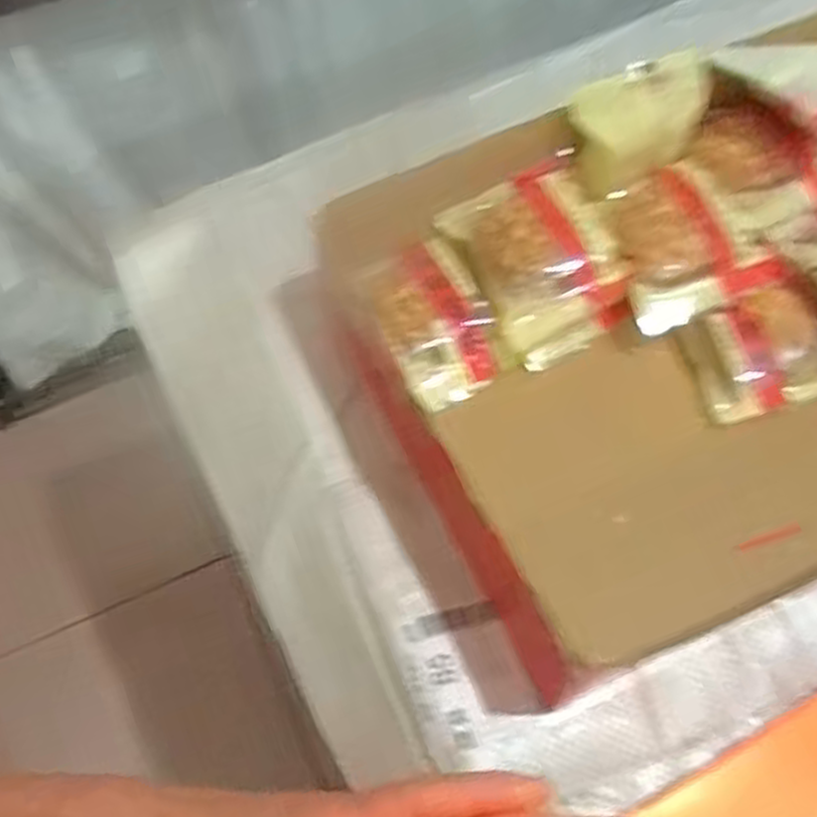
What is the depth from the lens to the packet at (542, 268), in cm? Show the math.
Edge pixels: (495, 187), (589, 346)
True size parallel to the image plane ≈ 12.2 cm
Size in pixels = √((589 − 495)² + (346 − 187)²) = 185 px
Focal length ≈ 790 px
Distance = focal length × true size ÷ size in pixels = 790 × 12.2 ÷ 185 = 52.1 cm
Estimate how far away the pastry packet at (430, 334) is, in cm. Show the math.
Edge pixels: (393, 256), (474, 396)
True size parallel to the image plane ≈ 10.8 cm
Size in pixels = √((474 − 393)² + (396 − 256)²) = 162 px
Distance = focal length × true size ÷ size in pixels = 790 × 10.8 ÷ 162 = 52.7 cm
